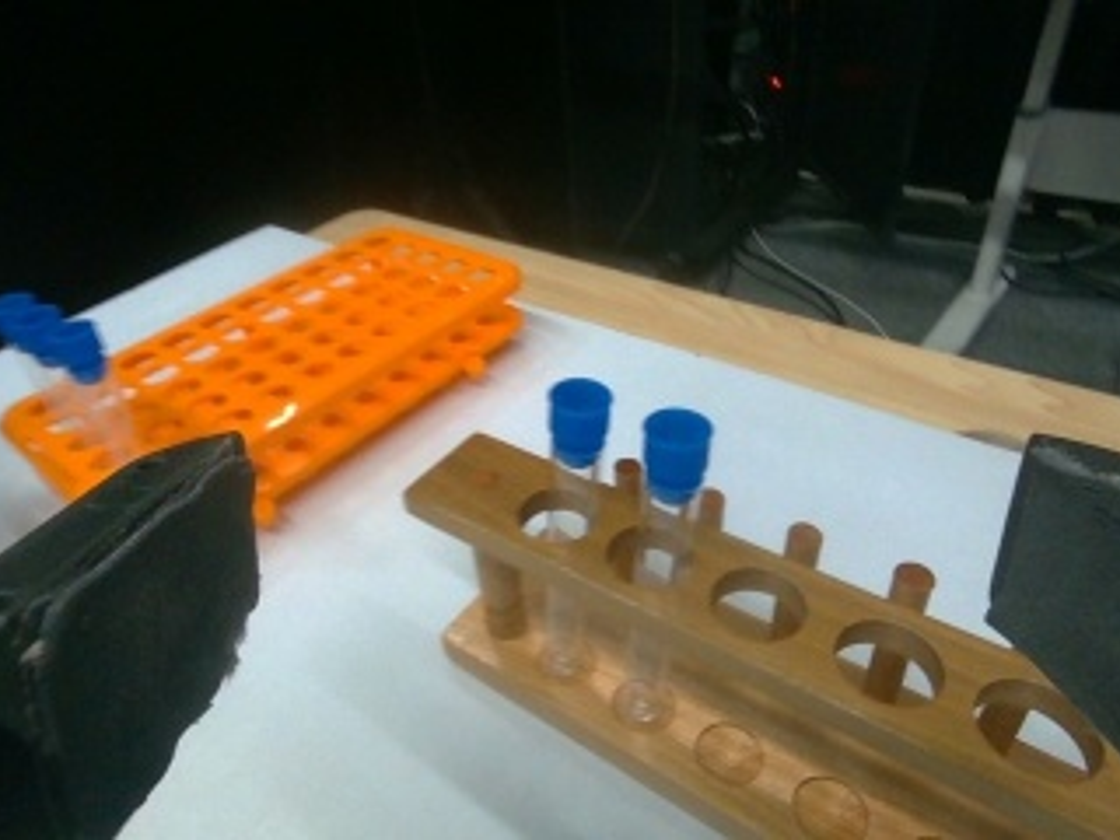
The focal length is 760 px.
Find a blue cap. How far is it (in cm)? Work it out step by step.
Pixel: (579, 397)
Opposite edges: (581, 379), (581, 467)
Apparent size = 467 − 379 = 88 px
Physical size ≈ 2.2 cm
Depth = focal length × physical size / apparent size = 760 × 2.2 / 88 = 19.0 cm
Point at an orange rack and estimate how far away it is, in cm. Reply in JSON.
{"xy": [316, 355], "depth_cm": 36.6}
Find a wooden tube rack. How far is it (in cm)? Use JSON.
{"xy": [764, 771], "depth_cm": 22.0}
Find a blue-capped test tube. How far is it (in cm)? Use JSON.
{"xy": [677, 428], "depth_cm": 17.6}
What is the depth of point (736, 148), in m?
1.765
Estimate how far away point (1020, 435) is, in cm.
37.3
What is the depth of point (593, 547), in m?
0.202
